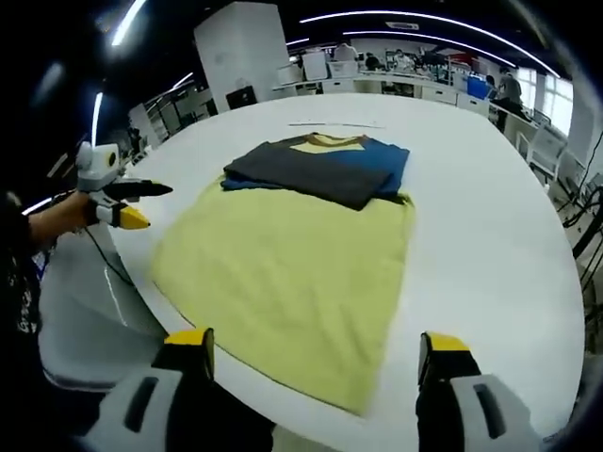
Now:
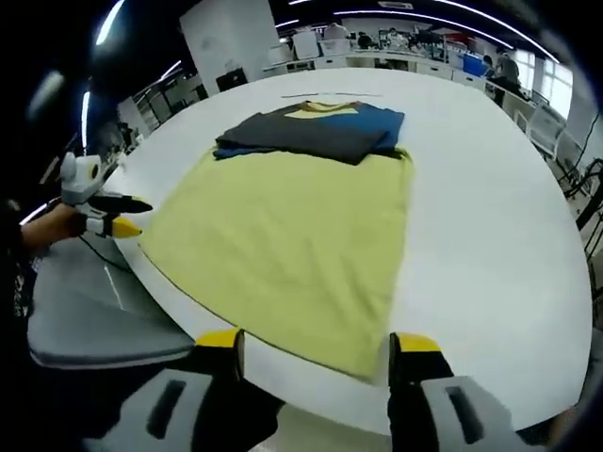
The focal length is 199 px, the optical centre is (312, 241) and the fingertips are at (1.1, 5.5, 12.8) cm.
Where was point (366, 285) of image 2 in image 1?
[362, 332]
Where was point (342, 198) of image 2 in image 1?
[344, 245]
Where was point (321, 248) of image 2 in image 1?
[322, 295]
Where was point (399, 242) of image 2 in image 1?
[396, 292]
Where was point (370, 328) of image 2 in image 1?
[364, 371]
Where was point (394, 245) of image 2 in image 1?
[390, 295]
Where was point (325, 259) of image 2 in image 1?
[325, 306]
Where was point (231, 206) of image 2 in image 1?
[237, 243]
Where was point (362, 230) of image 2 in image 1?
[361, 279]
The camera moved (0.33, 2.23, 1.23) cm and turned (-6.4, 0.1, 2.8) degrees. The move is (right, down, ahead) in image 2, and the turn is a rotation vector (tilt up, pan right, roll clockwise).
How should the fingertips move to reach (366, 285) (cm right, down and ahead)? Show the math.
Match in image 1: (362, 332)
Lens distortion: too large to triangulate
Depth ≈ 13.7 cm
Right of the camera ≈ 3.9 cm
Down from the camera ≈ 3.2 cm
Offset = (right, down, depth) − fingertips = (3.9, 3.2, 13.7) − (1.1, 5.5, 12.8) = (2.8, -2.3, 0.9) cm
Would closing now pinch that exact spot? no
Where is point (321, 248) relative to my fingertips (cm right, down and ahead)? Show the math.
Match in image 1: (322, 295)
Lens distortion: too large to triangulate
Depth ≈ 16.3 cm
Right of the camera = (x − centre x) × depth / focal length = (321 − 312) × 16.3 / 199 = 0.7 cm
Down from the camera = (y − centre y) × depth / focal length = (248 − 241) × 16.3 / 199 = 0.6 cm
Offset = (right, down, depth) − fingertips = (0.7, 0.6, 16.3) − (1.1, 5.5, 12.8) = (-0.4, -4.9, 3.5) cm
Would closing now pinch that exact spot? no
